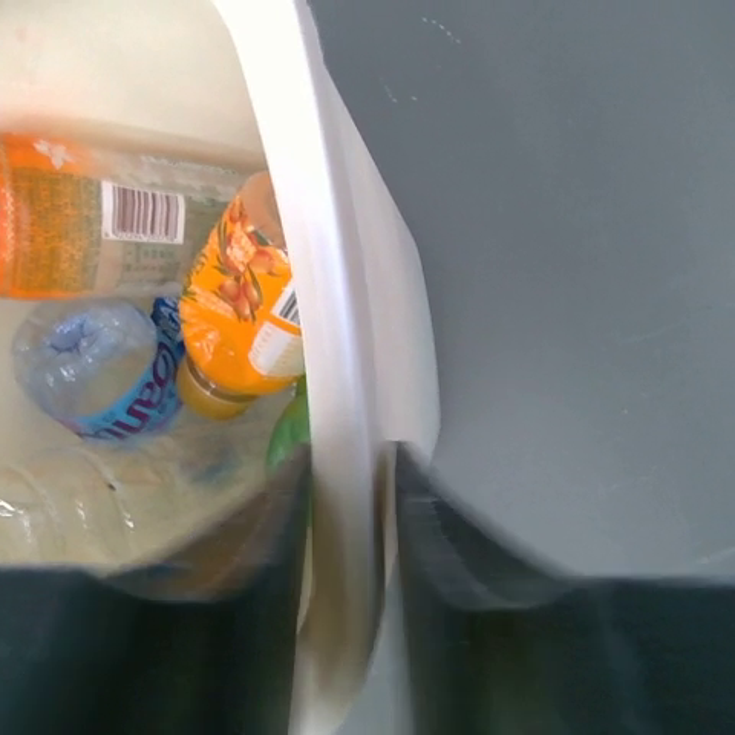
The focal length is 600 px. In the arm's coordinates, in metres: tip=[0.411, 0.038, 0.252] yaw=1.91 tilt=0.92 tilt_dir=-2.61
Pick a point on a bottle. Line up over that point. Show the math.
Bottle: at (239, 313)
Where the gripper would land: (445, 414)
Offset right in the picture ≈ -0.059 m
Offset up in the picture ≈ 0.044 m
Picture right, in the arm's axes = (cos(yaw), sin(yaw)) = (cos(1.91), sin(1.91)) = (-0.333, 0.943)
Picture up, in the arm's axes = (-sin(yaw), cos(yaw)) = (-0.943, -0.333)
Move = offset right × picture right + offset up × picture up = -0.059 × (-0.333, 0.943) + 0.044 × (-0.943, -0.333) = (-0.022, -0.070) m
New position = tip + move = (0.411, 0.038) + (-0.022, -0.070) = (0.389, -0.032) m
Length of the move = √((-0.022)² + (-0.070)²) = 0.073 m
Already lined up (within 0.02 m)? 0.073 ≥ 0.02, so no
